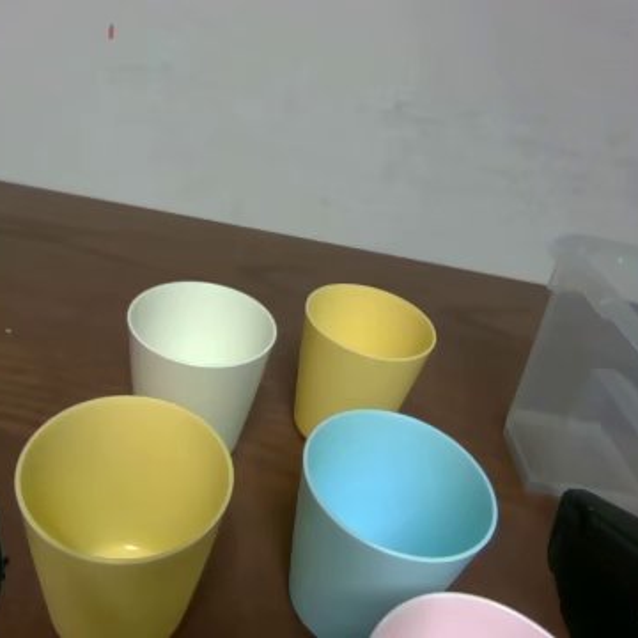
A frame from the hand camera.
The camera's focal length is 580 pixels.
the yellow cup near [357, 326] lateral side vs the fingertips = right
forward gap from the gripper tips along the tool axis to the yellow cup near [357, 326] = 25.0 cm
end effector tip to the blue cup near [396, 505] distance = 19.5 cm
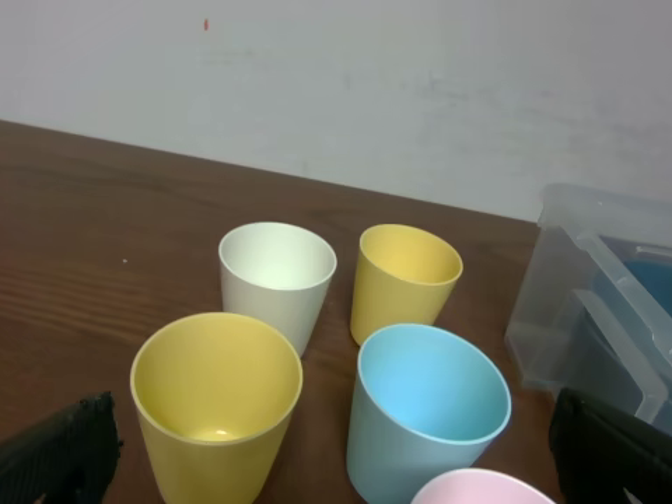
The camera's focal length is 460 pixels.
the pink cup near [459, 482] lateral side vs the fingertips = right
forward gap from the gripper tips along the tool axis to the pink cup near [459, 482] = 6.4 cm
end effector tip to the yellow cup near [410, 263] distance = 27.3 cm
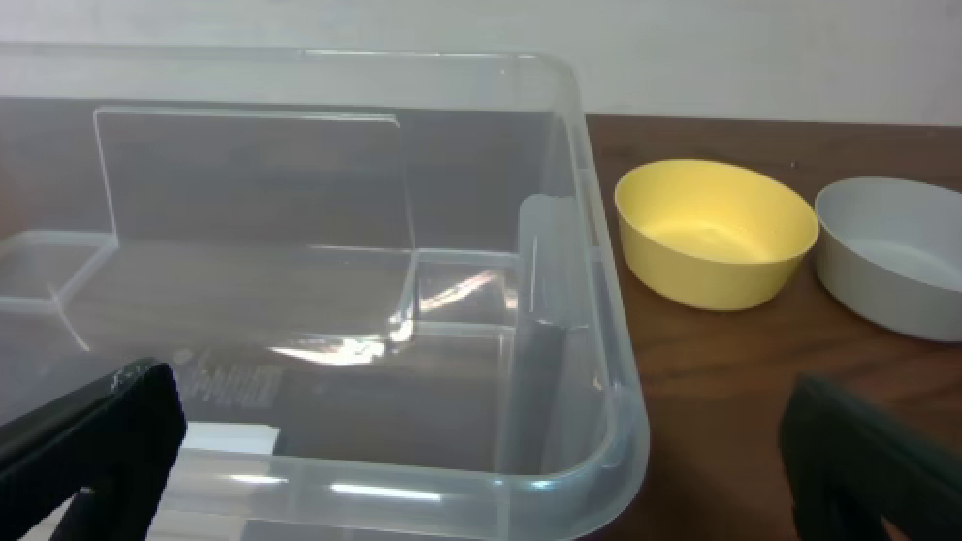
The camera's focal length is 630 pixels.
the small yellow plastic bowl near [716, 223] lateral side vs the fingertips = right
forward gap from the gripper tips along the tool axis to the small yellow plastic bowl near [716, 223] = 32.3 cm
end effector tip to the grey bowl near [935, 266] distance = 42.9 cm
